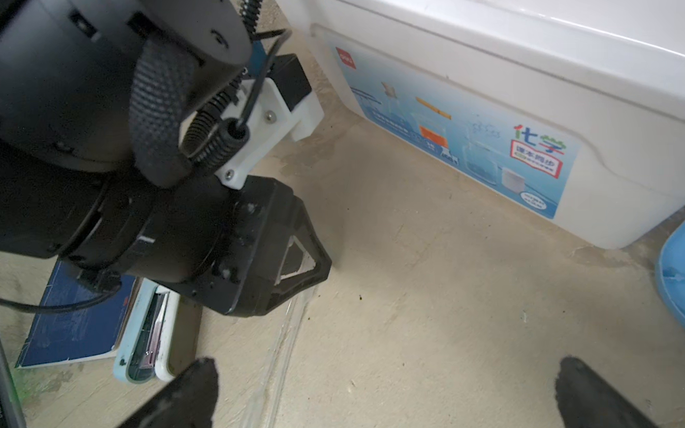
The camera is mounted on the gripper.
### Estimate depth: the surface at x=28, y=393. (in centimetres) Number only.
35.3

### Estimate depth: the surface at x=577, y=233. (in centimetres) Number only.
21.5

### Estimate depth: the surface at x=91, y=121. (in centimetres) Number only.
10.8

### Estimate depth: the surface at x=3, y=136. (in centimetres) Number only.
10.9

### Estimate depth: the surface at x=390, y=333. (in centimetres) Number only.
25.8

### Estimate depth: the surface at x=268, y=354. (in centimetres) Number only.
28.7

